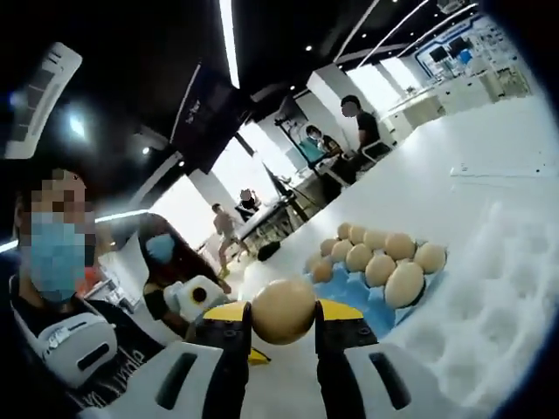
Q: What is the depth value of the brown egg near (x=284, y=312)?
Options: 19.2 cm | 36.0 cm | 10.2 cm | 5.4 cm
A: 10.2 cm
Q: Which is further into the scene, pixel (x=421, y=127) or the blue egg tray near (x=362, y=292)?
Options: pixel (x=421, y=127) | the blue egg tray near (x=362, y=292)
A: pixel (x=421, y=127)
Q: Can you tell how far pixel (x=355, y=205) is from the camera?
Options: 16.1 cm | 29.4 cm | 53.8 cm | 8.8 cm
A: 53.8 cm
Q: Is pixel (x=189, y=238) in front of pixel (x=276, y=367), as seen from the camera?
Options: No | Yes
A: No
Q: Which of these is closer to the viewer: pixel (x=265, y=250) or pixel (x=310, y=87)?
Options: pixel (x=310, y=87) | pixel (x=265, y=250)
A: pixel (x=265, y=250)
